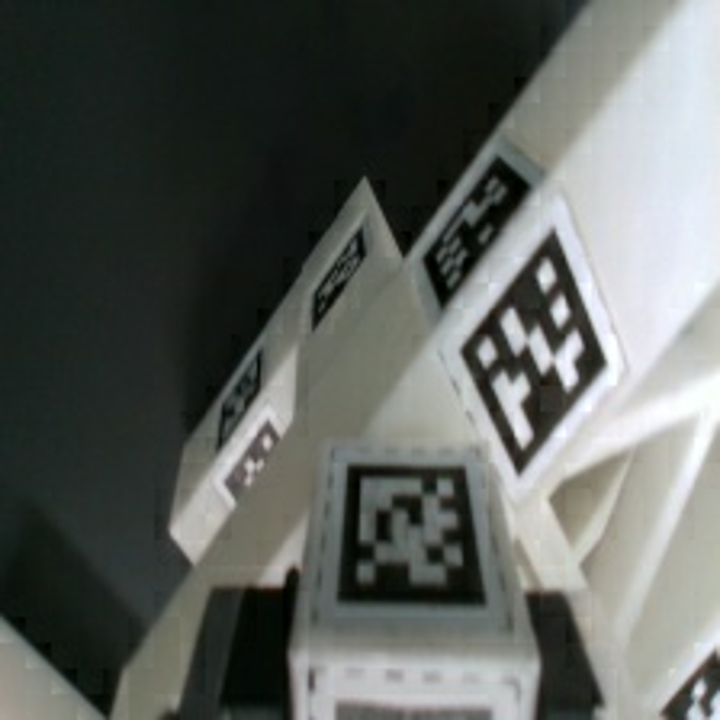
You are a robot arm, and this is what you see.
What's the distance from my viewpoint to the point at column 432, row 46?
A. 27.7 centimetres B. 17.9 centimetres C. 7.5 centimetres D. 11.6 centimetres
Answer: B. 17.9 centimetres
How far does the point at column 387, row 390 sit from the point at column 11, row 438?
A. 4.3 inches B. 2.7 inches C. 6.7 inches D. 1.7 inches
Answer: C. 6.7 inches
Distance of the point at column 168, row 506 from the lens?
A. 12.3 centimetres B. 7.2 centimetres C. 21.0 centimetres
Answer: C. 21.0 centimetres
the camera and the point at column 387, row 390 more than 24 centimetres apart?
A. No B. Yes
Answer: A. No
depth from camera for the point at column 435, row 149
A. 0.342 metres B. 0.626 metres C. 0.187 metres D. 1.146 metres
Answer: C. 0.187 metres
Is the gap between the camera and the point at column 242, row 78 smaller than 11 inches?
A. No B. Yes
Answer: B. Yes
